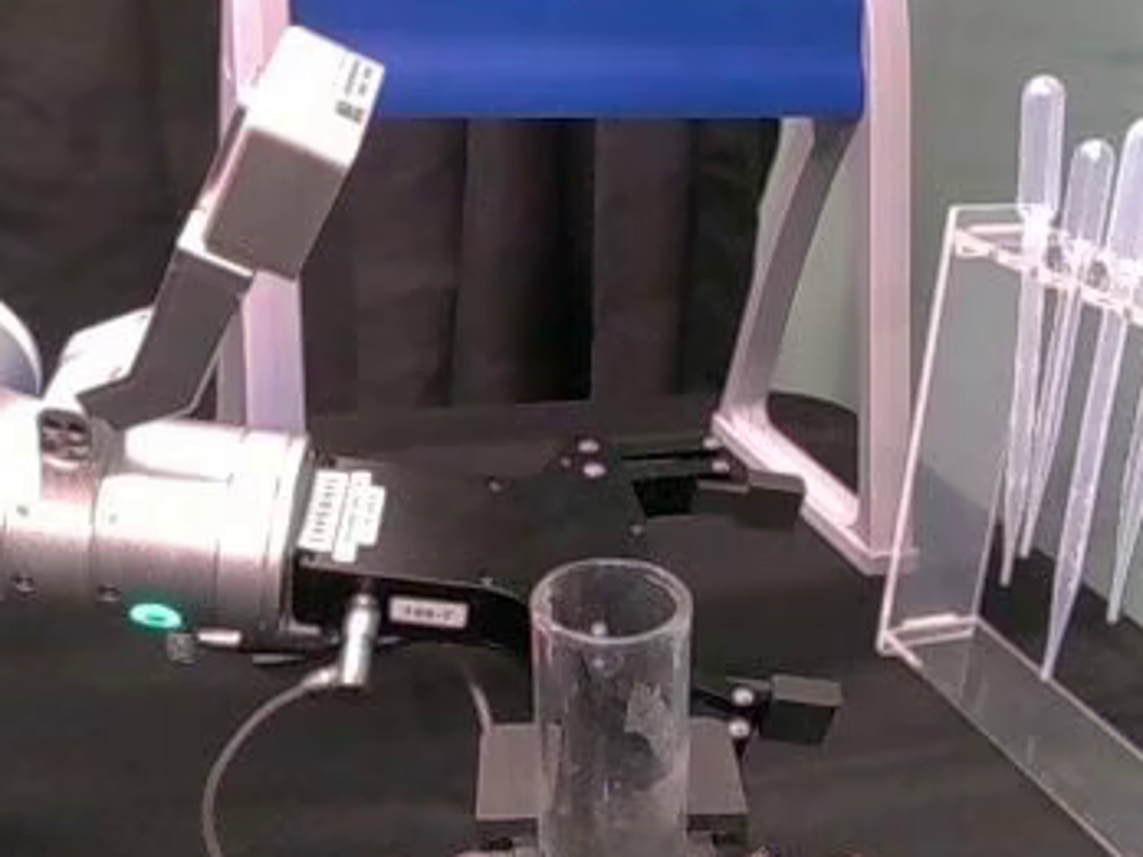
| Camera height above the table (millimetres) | 296 |
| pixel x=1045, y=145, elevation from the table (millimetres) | 218 |
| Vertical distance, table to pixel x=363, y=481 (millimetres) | 134 |
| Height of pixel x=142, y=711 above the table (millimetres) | 0 |
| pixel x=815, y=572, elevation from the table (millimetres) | 0 |
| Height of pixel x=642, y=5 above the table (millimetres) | 252 |
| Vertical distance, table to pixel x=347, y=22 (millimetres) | 245 |
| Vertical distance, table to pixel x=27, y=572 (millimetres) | 120 |
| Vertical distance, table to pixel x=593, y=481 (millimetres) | 131 |
